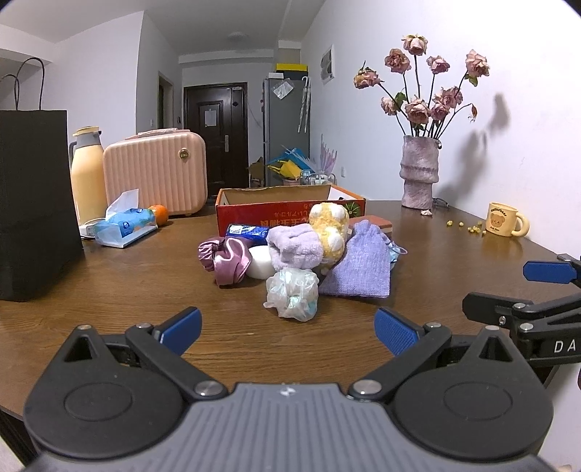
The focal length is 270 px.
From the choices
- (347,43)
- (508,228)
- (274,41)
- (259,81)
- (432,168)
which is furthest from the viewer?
(259,81)

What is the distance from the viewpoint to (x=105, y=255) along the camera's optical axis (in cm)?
47.6

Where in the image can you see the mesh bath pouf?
(292, 294)

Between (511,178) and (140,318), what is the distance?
0.96 m

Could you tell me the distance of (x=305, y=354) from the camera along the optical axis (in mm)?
249

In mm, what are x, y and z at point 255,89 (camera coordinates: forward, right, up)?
(4376, -610, 2796)

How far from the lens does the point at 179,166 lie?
673mm

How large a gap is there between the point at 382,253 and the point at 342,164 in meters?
1.95

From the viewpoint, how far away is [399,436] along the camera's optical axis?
0.04m

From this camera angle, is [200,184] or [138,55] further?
[138,55]

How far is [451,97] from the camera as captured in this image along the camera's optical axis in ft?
1.97

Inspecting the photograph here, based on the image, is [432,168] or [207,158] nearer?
[432,168]

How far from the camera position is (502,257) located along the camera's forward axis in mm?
450

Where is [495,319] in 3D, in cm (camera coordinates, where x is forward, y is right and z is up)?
(9.5, 9.5, -3.5)

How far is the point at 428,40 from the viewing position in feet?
2.68

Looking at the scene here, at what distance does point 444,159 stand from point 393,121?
0.49 metres

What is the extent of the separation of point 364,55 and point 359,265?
5.724 ft

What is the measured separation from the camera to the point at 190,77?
4.06 meters
